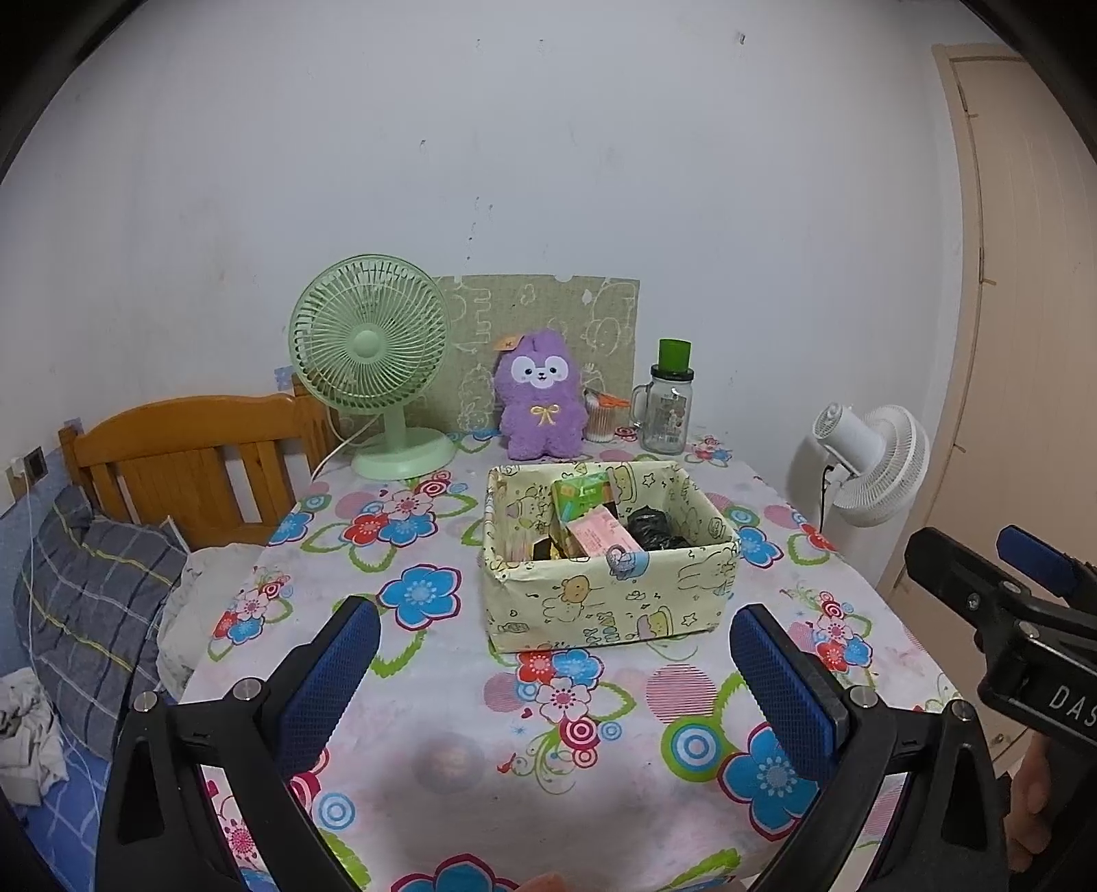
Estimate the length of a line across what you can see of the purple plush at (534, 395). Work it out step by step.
Real size ≈ 12.5 cm
Opposite edges: (503, 400), (580, 390)
Size in pixels = √((580 − 503)² + (400 − 390)²) = 78 px
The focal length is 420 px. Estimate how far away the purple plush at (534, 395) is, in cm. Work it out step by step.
Depth = focal length × real size / size in pixels = 420 × 12.5 / 78 = 67.3 cm
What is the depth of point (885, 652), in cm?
29.1
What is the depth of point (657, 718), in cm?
26.9
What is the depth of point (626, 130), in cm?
55.3
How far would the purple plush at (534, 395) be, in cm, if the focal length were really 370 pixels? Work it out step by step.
Depth = focal length × real size / size in pixels = 370 × 12.5 / 78 = 59.3 cm
